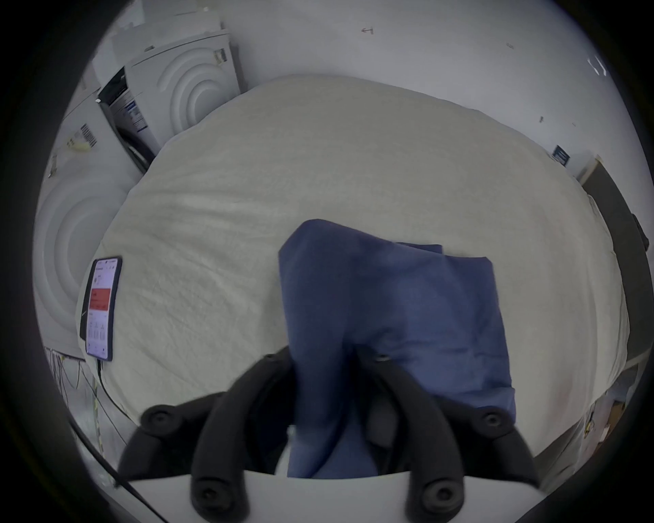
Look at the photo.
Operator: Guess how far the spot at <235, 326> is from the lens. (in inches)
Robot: about 6.4 inches
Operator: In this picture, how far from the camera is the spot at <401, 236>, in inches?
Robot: about 8.1 inches
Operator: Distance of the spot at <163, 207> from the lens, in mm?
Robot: about 233 millimetres
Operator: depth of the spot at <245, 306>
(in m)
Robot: about 0.172 metres
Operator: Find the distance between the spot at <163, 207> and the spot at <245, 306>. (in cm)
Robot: about 23.9 centimetres
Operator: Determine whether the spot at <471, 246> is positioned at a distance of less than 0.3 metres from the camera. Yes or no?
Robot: yes
